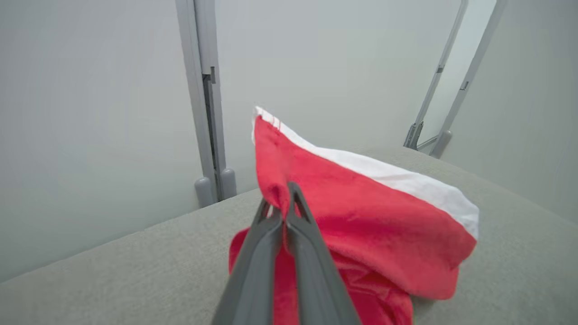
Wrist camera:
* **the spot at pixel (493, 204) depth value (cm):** 41.1
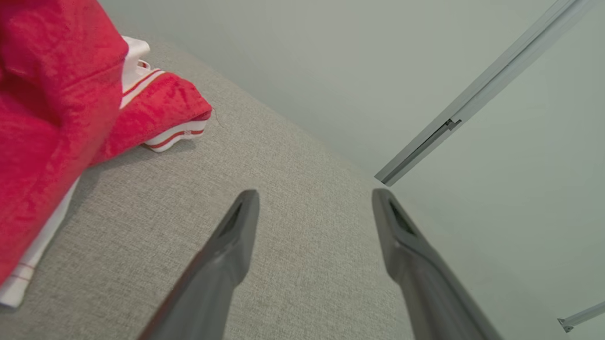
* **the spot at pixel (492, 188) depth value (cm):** 78.8
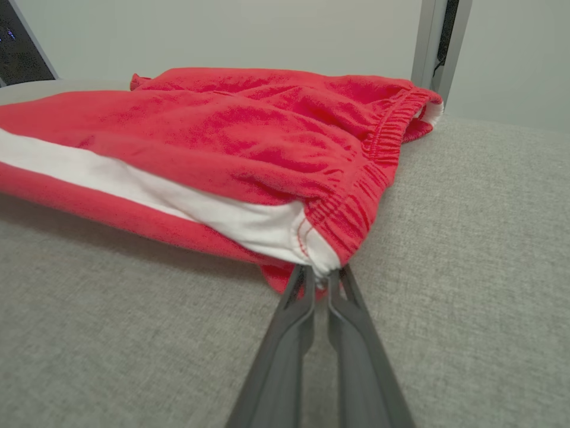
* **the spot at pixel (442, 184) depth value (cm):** 16.5
